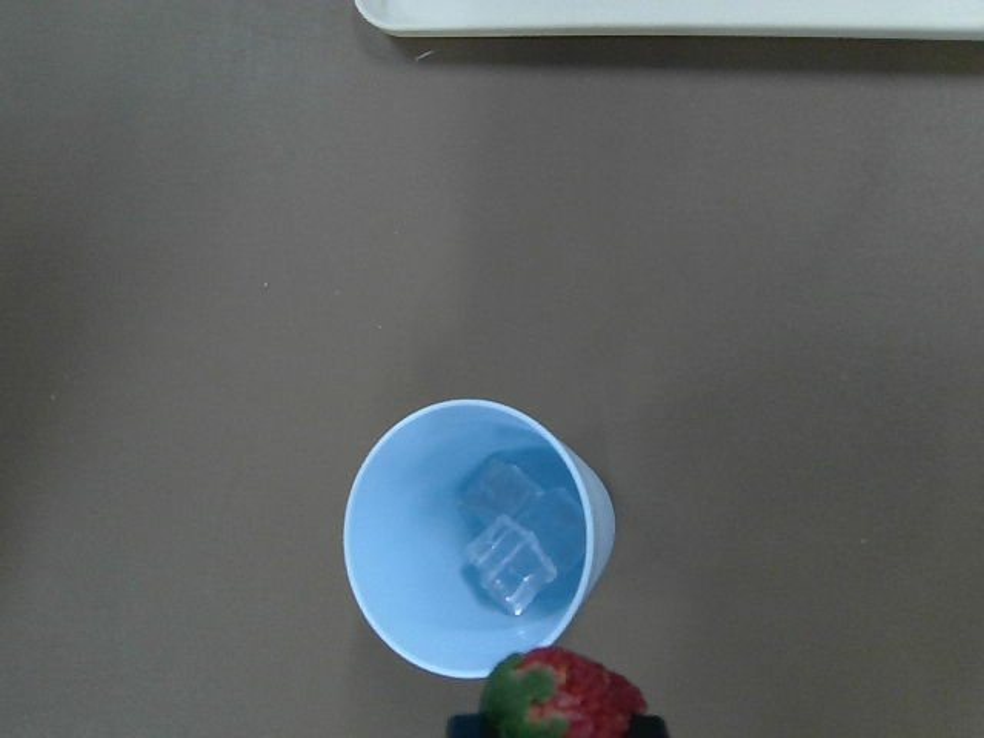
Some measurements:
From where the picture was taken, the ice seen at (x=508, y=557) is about 0.252 m away.
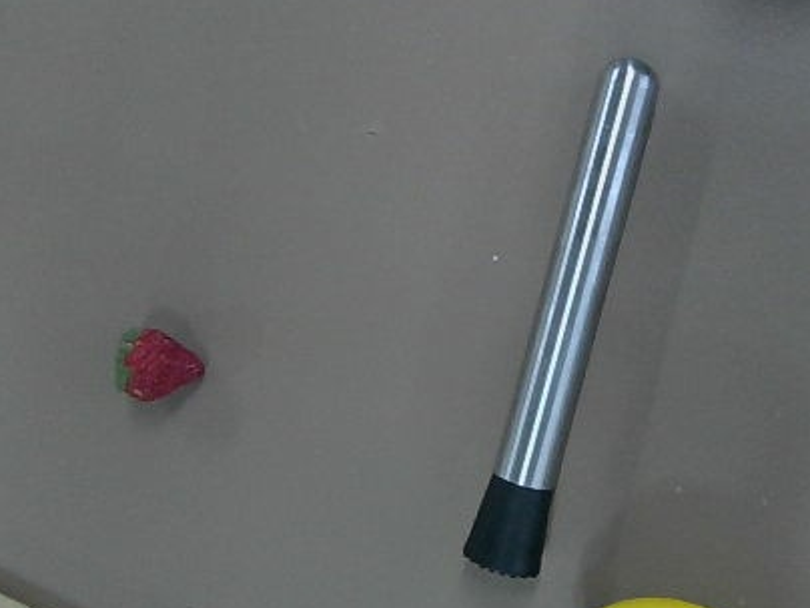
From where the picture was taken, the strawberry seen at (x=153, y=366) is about 0.407 m away.
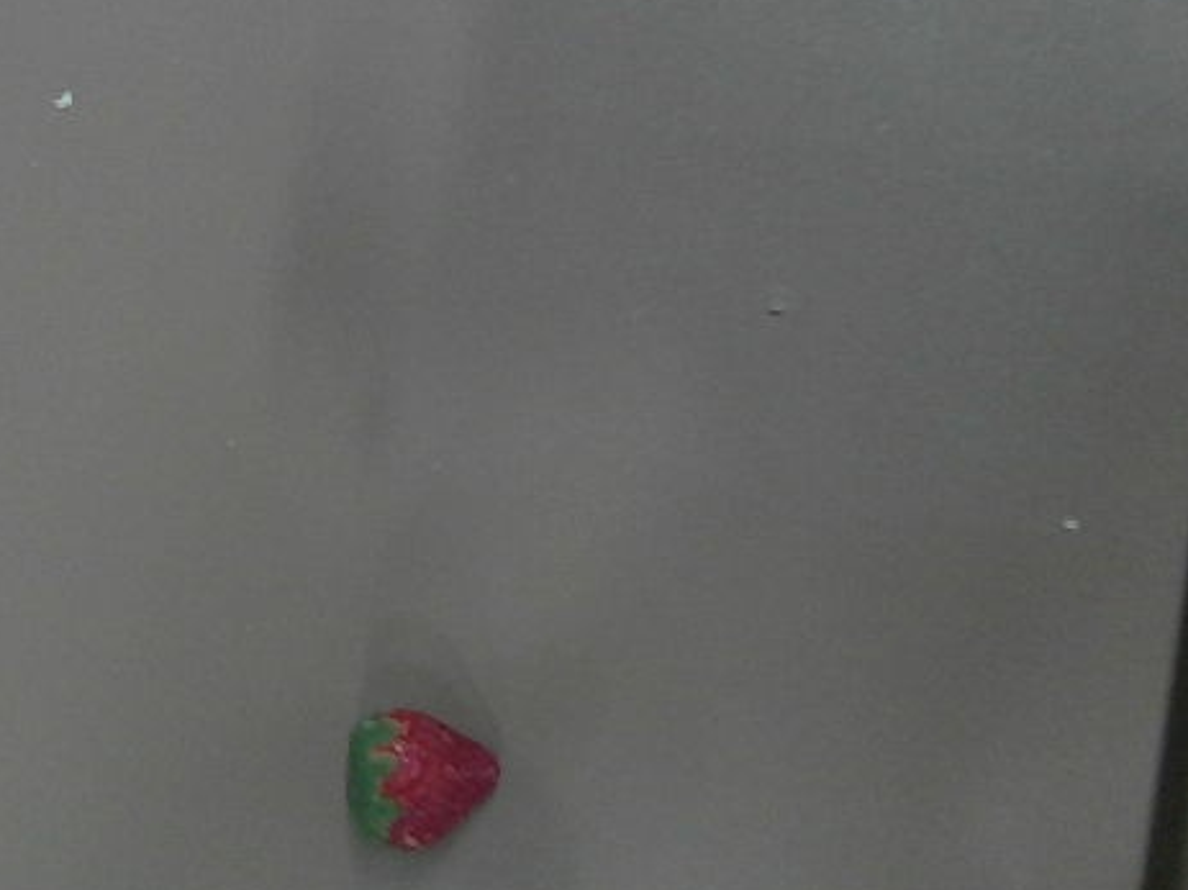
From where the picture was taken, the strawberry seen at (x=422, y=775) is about 0.277 m away.
